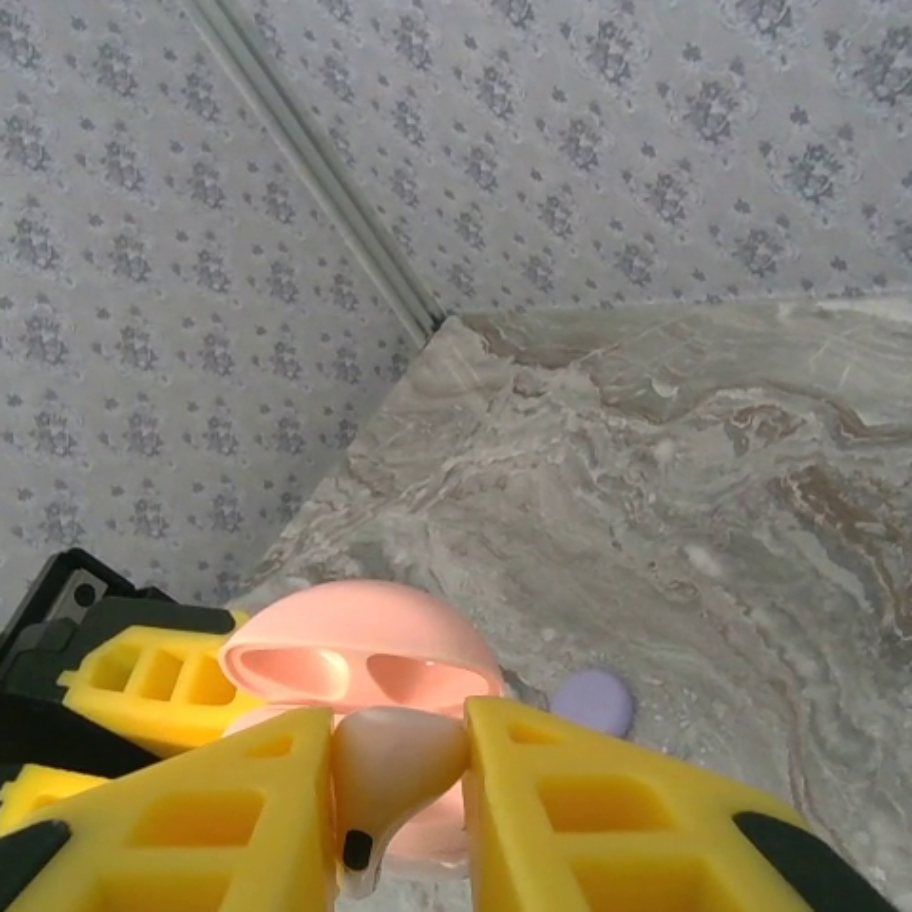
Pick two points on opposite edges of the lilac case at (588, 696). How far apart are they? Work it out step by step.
Actual size ≈ 4.8 cm
Edges: (558, 686), (636, 712)
Size in the image = √((636 − 558)² + (712 − 686)²) = 82 px
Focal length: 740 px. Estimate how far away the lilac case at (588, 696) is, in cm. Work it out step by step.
Distance = focal length × actual size ÷ size in the image = 740 × 4.8 ÷ 82 = 43.3 cm
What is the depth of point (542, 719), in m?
0.083
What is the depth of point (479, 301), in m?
0.891
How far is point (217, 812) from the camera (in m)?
0.072
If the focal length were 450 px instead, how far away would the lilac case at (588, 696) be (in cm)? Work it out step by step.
Distance = focal length × actual size ÷ size in the image = 450 × 4.8 ÷ 82 = 26.3 cm
